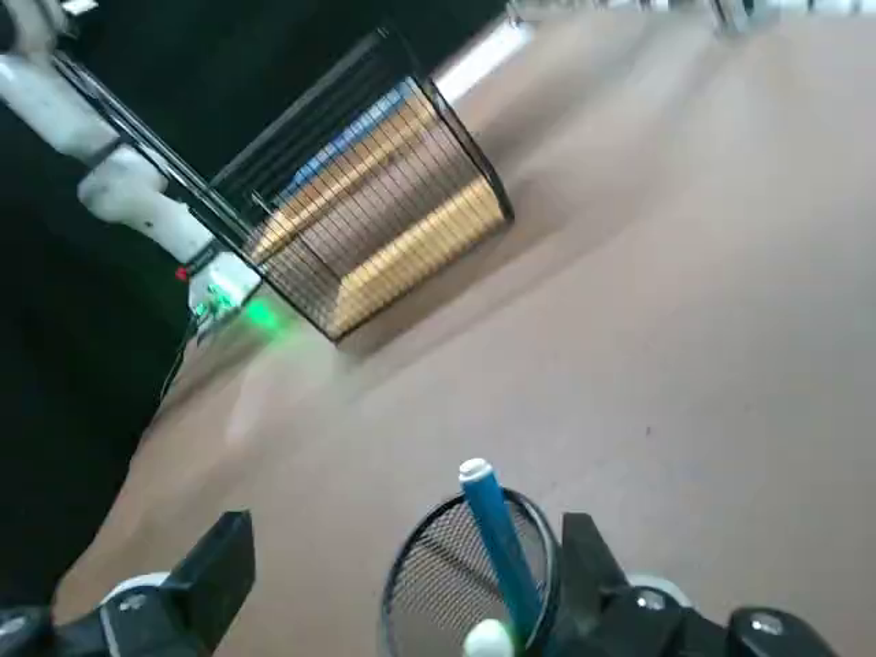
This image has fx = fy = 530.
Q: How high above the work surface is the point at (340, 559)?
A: ~0.0 centimeters
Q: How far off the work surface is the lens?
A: ~27.3 centimeters
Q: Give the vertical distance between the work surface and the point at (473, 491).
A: ~11.3 centimeters
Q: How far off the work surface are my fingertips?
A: ~16.9 centimeters
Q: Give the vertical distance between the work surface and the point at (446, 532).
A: ~8.4 centimeters
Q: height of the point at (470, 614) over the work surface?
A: ~3.8 centimeters
